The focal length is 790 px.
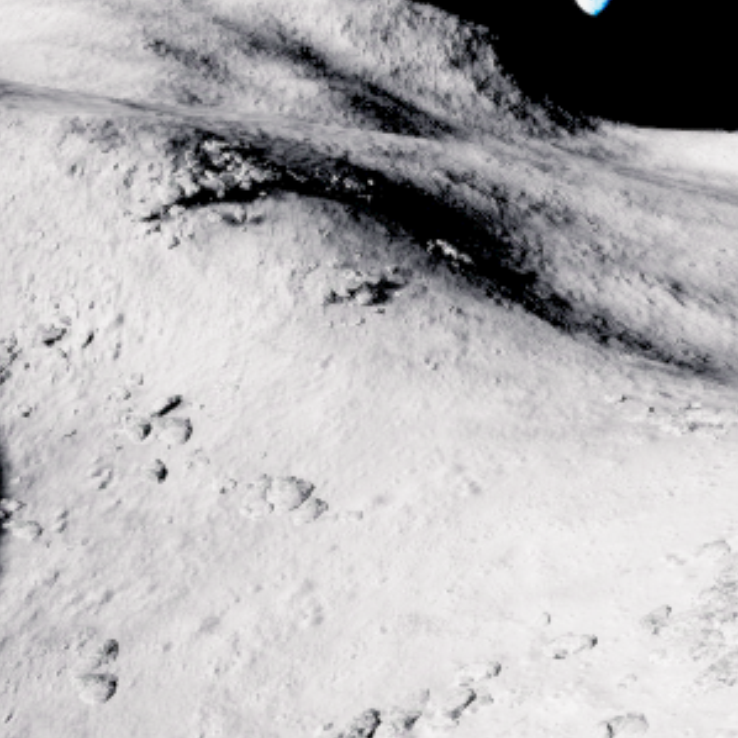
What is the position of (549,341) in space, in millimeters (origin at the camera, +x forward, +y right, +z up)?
(44962, 10335, 1359)

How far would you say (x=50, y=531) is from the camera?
3321cm

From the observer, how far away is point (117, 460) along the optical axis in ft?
124

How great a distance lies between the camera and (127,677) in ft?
75.6

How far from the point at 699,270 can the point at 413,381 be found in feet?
144

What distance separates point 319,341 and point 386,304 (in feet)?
17.6

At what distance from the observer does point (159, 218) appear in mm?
52233

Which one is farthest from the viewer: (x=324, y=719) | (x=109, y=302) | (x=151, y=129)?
(x=151, y=129)

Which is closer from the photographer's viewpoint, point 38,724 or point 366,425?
point 38,724

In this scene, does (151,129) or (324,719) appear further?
(151,129)

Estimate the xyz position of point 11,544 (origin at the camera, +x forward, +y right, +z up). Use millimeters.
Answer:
(32618, -13934, -7171)

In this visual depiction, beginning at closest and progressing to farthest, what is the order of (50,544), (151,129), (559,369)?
(50,544) < (559,369) < (151,129)

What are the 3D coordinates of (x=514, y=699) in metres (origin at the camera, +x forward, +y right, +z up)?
(15.28, 3.00, -6.88)

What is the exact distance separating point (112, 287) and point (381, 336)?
15.6m

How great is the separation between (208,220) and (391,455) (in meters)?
24.7

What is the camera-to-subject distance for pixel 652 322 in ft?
184

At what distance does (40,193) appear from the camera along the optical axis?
53.0 m

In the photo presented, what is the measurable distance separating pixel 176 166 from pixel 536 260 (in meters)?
28.0

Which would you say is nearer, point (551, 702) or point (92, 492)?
point (551, 702)

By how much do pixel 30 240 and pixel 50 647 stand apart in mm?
30993

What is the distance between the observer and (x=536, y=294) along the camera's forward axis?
55.8 m

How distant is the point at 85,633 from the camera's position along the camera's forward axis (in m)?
26.1

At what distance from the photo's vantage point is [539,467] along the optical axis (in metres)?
28.7
